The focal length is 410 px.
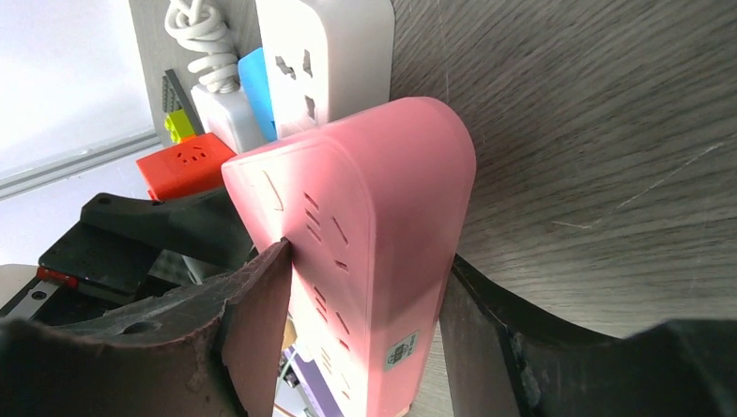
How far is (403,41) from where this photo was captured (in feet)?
0.489

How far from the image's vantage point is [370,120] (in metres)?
0.100

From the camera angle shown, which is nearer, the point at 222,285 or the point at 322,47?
the point at 222,285

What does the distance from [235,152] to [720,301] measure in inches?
10.75

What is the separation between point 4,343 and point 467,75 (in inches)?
5.07

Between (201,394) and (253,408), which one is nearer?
(201,394)

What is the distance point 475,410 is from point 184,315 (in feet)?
0.212

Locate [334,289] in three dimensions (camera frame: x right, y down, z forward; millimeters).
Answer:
(-11, 26, 129)

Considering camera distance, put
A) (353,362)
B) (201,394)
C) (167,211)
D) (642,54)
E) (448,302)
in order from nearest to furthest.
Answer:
1. (201,394)
2. (642,54)
3. (448,302)
4. (353,362)
5. (167,211)

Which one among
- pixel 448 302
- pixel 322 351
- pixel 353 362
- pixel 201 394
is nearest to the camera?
pixel 201 394

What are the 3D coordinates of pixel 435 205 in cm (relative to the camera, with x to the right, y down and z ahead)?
(1.6, -0.1, 10.0)

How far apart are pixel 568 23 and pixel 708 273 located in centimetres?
7.1

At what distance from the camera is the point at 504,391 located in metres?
0.067

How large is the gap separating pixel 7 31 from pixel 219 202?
0.482m

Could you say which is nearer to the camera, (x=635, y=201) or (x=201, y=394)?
(x=201, y=394)

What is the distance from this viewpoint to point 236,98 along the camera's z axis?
27.9cm

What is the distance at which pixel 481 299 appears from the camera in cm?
9.2

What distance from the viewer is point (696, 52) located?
8.2 cm

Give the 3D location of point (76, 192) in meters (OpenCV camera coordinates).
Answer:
(-0.627, -0.035, 0.872)

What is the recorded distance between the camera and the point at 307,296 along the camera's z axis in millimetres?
158

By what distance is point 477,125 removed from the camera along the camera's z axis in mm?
138

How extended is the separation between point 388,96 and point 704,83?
107 mm

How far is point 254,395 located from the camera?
96 mm
